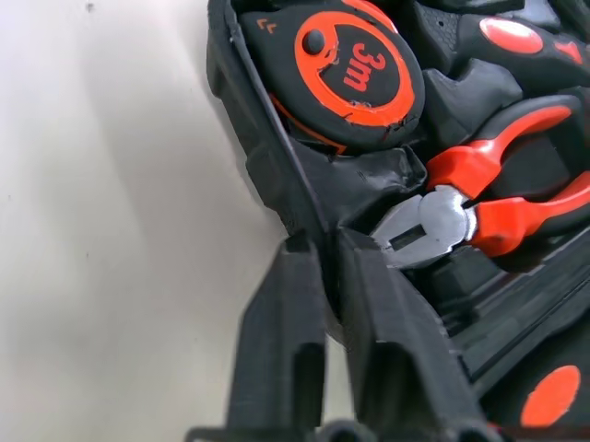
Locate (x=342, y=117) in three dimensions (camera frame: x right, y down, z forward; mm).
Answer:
(15, -33, 113)

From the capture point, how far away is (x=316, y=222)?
99 millimetres

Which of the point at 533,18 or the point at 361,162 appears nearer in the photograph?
the point at 361,162

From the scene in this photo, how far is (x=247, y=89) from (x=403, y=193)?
6.0 cm

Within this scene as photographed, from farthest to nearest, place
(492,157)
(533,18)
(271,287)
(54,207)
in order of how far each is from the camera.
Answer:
(533,18) > (492,157) > (54,207) > (271,287)

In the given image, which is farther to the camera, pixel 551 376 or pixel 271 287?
pixel 551 376

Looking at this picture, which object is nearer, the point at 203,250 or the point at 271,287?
the point at 271,287

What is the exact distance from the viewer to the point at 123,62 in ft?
0.418

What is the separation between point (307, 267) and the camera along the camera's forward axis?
78 mm

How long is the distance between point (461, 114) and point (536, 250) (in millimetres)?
58

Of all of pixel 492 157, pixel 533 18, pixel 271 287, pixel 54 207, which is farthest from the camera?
pixel 533 18

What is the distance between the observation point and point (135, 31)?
0.133m

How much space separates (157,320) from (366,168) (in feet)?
0.262

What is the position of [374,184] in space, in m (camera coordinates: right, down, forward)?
(0.025, -0.012, 0.117)

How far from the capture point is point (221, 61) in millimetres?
105

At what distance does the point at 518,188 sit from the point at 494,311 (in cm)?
5.7

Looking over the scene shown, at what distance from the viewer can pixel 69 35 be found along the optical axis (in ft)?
0.409

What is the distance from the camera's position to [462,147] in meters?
0.131

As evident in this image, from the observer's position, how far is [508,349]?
11.5 cm

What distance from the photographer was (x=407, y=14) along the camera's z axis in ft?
0.496

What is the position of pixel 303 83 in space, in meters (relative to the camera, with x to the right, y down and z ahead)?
(0.003, -0.043, 0.111)

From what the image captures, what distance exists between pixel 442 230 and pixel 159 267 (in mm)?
91

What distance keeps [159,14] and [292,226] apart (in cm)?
10.2
